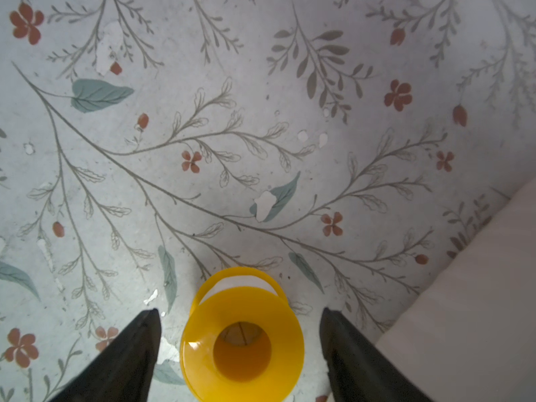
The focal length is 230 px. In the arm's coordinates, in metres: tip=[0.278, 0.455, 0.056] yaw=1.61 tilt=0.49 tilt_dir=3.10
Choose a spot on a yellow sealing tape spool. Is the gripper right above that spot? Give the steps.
Yellow sealing tape spool: pixel (252, 372)
Going straight down, the gripper lands at: (239, 315)
Gap right in the picture ~ 0.007 m
Gap up in the picture ~ -0.029 m
Picture right, in the arm's axes = (cos(yaw), sin(yaw)) = (cos(1.61), sin(1.61)) = (-0.039, 0.999)
Picture up, in the arm's axes = (-sin(yaw), cos(yaw)) = (-0.999, -0.039)
Move = gap right * picture right + gap up * picture up = 0.007 * (-0.039, 0.999) + (-0.029) * (-0.999, -0.039) = (0.029, 0.008) m
New position = tip + move = (0.278, 0.455) + (0.029, 0.008) = (0.307, 0.463) m
Distance to move = sqrt(0.029**2 + 0.008**2) = 0.030 m
Lined up (within 0.02 m)? 0.030 >= 0.02, so no
